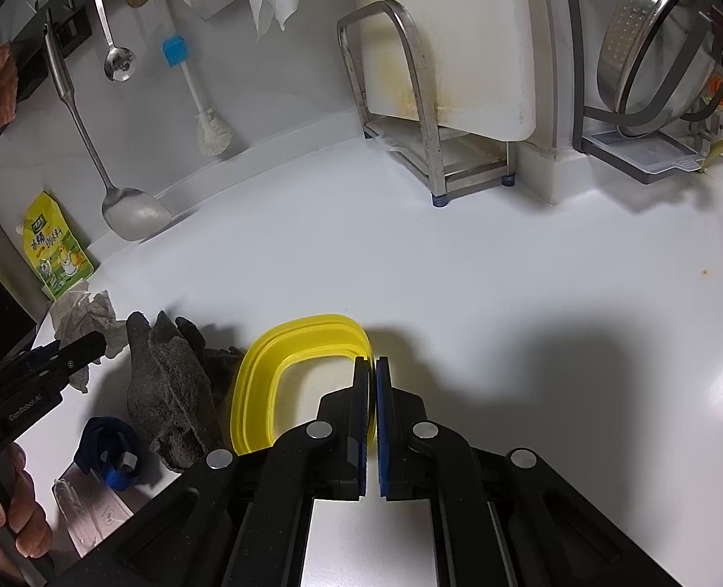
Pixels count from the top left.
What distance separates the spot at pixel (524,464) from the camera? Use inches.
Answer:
The spot at pixel (524,464) has a depth from the camera of 2.5 in.
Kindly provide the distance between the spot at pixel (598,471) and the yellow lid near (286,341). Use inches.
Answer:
The Euclidean distance from the spot at pixel (598,471) to the yellow lid near (286,341) measures 6.4 in.
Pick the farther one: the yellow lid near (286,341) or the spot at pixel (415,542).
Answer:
Comparing the spot at pixel (415,542) and the yellow lid near (286,341), the more distant object is the yellow lid near (286,341).
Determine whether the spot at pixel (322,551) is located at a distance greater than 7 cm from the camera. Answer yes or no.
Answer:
Yes
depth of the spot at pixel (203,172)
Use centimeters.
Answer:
Relative to the camera, the spot at pixel (203,172) sits at a depth of 37.2 cm.
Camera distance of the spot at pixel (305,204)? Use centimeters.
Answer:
From where the picture was taken, the spot at pixel (305,204) is about 30.0 cm away.
